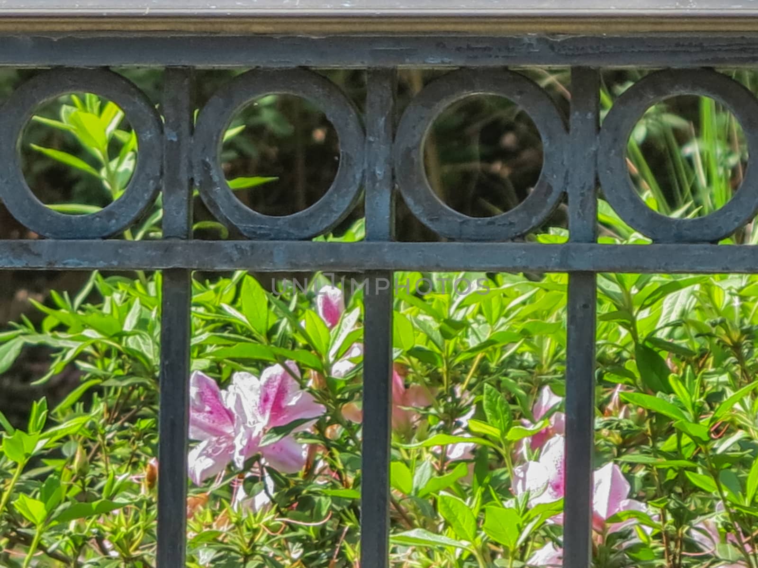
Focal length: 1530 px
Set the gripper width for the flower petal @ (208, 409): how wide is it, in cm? 2.5
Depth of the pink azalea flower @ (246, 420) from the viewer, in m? 1.012
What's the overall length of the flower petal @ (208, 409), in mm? 46
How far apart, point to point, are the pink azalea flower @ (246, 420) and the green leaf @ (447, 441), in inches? 6.3
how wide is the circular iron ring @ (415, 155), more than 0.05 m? yes
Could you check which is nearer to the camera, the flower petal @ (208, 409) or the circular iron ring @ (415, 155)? circular iron ring
